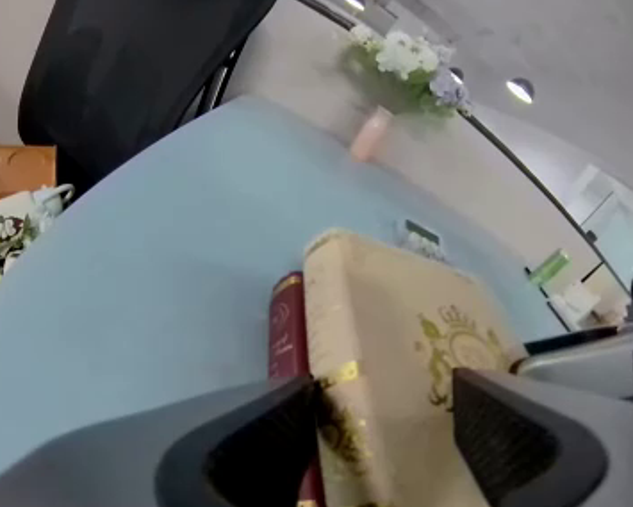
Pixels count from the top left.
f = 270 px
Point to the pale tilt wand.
There isn't a pale tilt wand in this view.
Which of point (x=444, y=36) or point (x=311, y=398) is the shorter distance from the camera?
Going with point (x=311, y=398).
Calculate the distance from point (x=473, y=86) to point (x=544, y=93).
Around 2.04 m.
